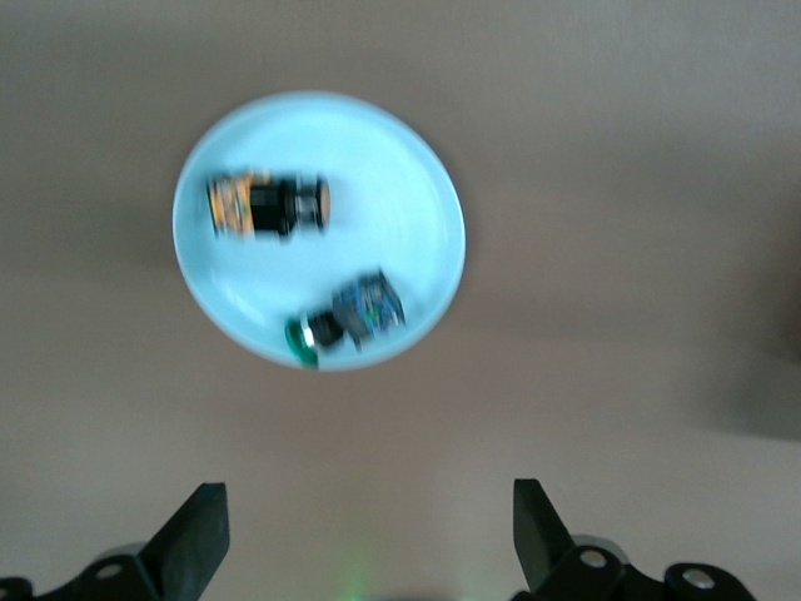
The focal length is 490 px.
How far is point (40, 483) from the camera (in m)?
0.429
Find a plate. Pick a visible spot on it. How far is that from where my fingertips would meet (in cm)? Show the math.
Where the fingertips would meet: pixel (373, 489), depth: about 16.4 cm
Plate: pixel (396, 224), depth: about 32.6 cm
Forward = object depth - fingertip depth = 32.6 - 16.4 = 16.2 cm
Right of the fingertips: about 0.5 cm
Down from the fingertips: about -11.7 cm
Straight-line distance = sqrt(forward^2 + right^2 + down^2) = sqrt(16.2^2 + 0.5^2 + (-11.7)^2) = 20.0 cm
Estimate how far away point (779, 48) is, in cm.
28.4
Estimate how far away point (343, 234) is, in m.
0.328
